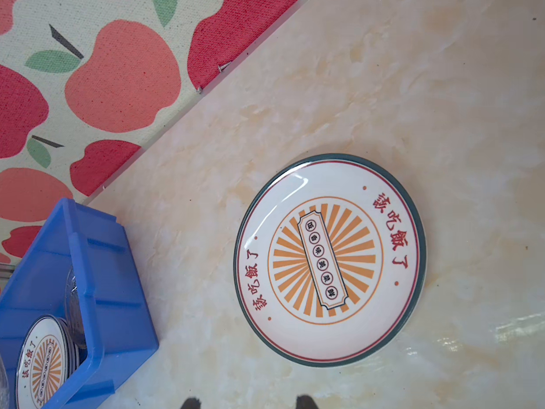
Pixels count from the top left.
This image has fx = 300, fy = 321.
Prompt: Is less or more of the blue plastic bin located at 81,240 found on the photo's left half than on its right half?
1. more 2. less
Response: 1.

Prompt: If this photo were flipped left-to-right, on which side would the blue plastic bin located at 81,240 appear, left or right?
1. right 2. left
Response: 1.

